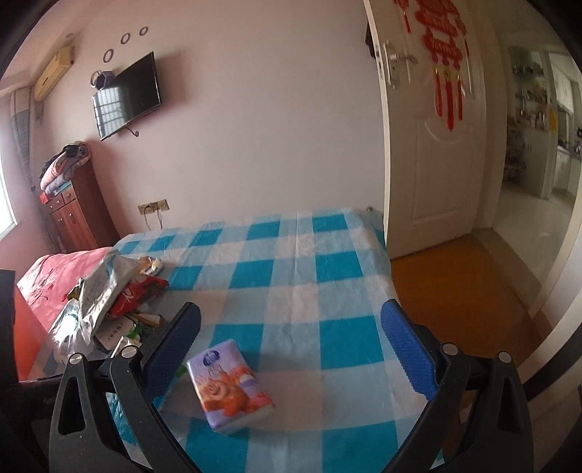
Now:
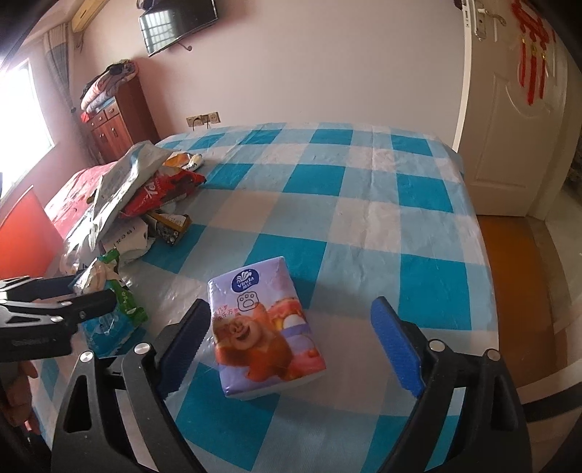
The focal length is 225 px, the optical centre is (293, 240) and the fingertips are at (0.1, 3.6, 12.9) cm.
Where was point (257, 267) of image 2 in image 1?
[217, 349]
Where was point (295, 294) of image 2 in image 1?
[245, 362]
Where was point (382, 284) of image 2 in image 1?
[307, 346]
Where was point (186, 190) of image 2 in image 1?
[154, 292]
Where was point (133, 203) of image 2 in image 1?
[116, 306]
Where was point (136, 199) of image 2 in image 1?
[117, 303]
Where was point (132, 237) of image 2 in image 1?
[122, 333]
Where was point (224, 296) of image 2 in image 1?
[199, 370]
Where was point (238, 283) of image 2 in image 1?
[206, 360]
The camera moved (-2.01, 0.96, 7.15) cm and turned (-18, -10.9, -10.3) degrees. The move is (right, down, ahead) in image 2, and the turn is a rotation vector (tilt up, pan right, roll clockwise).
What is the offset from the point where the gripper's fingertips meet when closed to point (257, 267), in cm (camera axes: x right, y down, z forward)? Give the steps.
Match in image 1: (217, 349)
Lens distortion: too large to triangulate
Depth by eye ≈ 13.1 cm
Right of the camera = (x − centre x) × depth ÷ focal length = (257 − 293) × 13.1 ÷ 225 = -2.1 cm
Down from the camera = (y − centre y) × depth ÷ focal length = (267 − 240) × 13.1 ÷ 225 = 1.6 cm
From the fingertips = (right, down, depth) − fingertips = (-2.1, 1.6, 13.1) − (0.1, 3.6, 12.9) = (-2.2, -2.0, 0.2) cm
Between the fingers? no
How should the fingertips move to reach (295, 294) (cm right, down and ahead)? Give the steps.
Match in image 1: (245, 362)
Lens distortion: too large to triangulate
Depth by eye ≈ 12.1 cm
Right of the camera = (x − centre x) × depth ÷ focal length = (295 − 293) × 12.1 ÷ 225 = 0.1 cm
Down from the camera = (y − centre y) × depth ÷ focal length = (294 − 240) × 12.1 ÷ 225 = 2.9 cm
From the fingertips = (right, down, depth) − fingertips = (0.1, 2.9, 12.1) − (0.1, 3.6, 12.9) = (0.0, -0.7, -0.8) cm
Between the fingers? yes
